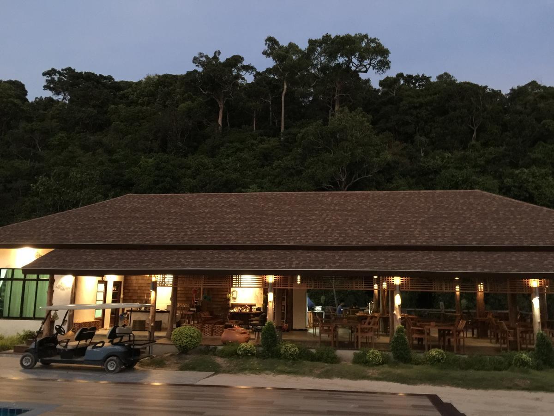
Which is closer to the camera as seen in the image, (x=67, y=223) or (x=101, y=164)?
(x=67, y=223)

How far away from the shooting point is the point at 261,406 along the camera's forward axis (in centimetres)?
923

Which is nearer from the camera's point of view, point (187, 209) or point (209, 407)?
point (209, 407)

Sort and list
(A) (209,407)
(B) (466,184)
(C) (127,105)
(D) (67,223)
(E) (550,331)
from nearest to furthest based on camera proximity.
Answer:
(A) (209,407)
(E) (550,331)
(D) (67,223)
(B) (466,184)
(C) (127,105)

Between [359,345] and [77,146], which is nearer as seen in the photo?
[359,345]

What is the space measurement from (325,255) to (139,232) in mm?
7206

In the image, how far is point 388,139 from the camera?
4756 centimetres

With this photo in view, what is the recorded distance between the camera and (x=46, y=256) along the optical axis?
55.2ft

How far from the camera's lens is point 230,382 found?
38.8 ft

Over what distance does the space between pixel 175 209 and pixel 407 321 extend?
1091 cm

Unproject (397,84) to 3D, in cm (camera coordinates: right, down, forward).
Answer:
(1423, -1455, 5675)

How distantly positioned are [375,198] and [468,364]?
8.99 m

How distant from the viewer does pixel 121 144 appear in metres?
52.2

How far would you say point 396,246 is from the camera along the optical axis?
1605 cm

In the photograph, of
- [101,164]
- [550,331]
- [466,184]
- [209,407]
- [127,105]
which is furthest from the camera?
[127,105]

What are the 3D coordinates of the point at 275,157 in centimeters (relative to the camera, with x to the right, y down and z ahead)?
(-11, -487, 4619)

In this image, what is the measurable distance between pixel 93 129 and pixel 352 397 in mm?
56479

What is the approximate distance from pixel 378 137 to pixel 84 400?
4011 cm

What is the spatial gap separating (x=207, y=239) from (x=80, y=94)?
173 ft

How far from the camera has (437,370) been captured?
1290cm

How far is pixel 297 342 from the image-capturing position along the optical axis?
51.9 ft

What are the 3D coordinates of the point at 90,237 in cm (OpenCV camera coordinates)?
(-698, 110, 1792)

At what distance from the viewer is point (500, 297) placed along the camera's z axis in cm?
3044
